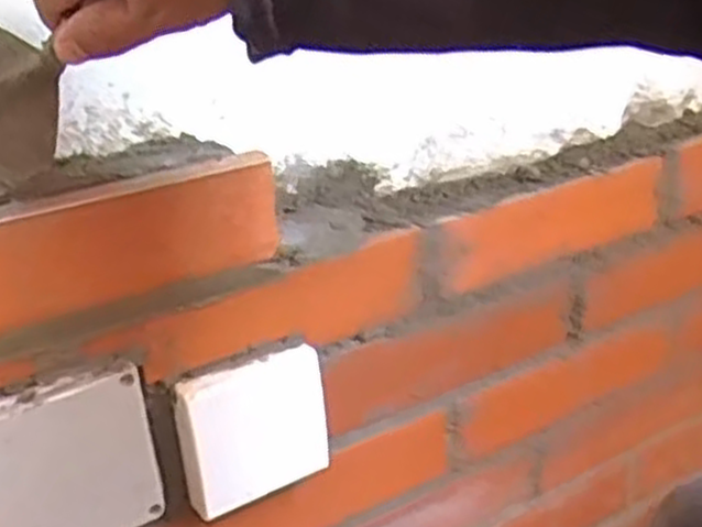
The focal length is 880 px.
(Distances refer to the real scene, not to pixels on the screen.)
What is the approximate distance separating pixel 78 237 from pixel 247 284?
0.337ft

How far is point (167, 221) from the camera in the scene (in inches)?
18.46

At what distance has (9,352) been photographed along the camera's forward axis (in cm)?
45.0

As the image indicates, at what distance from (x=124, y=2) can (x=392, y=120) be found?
25.0cm

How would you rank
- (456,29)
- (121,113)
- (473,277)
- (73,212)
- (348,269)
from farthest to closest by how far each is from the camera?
(473,277)
(348,269)
(121,113)
(73,212)
(456,29)

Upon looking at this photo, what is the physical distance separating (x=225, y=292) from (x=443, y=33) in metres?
0.218

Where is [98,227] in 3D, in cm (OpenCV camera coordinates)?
(-12.7, -1.8, 44.8)

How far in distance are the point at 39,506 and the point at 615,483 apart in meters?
0.538

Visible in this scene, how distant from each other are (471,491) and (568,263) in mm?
191

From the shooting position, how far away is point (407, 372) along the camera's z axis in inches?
23.68

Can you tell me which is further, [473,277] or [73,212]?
[473,277]

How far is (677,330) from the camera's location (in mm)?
754

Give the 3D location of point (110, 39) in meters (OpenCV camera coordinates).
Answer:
(-0.099, -0.093, 0.367)

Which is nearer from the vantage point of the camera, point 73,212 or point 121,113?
point 73,212

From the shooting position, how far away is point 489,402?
65.7 cm

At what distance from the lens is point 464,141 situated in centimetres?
62.2

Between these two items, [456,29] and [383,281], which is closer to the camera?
[456,29]

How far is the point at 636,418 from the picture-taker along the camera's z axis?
0.782 m

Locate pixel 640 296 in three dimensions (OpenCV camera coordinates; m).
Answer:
(0.236, 0.027, 0.715)

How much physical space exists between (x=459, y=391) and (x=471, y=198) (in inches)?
5.50

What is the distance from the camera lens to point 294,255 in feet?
1.725

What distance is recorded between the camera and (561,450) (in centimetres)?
74.1

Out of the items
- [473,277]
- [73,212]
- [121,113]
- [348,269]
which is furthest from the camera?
[473,277]
